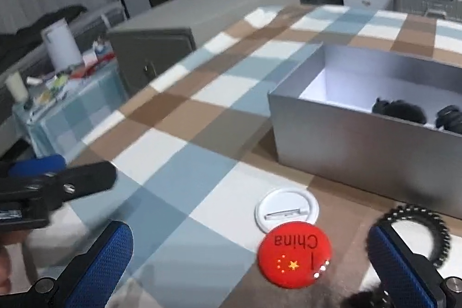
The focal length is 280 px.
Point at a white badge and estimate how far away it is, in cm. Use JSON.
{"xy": [287, 210], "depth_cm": 18.0}
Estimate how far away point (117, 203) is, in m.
0.219
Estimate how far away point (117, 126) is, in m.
0.321
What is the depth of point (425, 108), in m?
0.210
